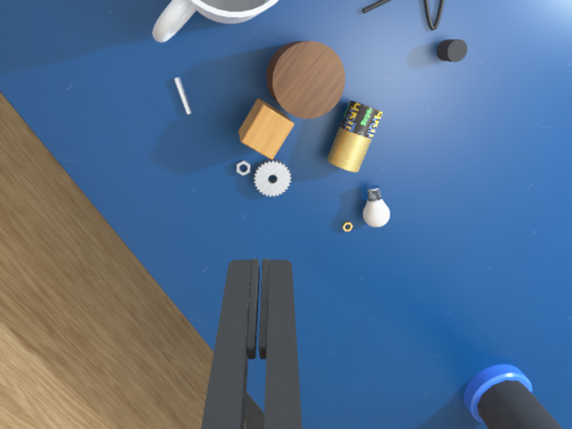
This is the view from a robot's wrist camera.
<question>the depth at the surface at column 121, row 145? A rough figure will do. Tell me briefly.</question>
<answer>Depth: 0.40 m.</answer>
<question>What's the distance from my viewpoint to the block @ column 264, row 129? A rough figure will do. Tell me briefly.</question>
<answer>0.36 m from the camera.</answer>
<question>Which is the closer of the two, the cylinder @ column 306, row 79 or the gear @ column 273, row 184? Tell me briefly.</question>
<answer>The cylinder is closest.</answer>
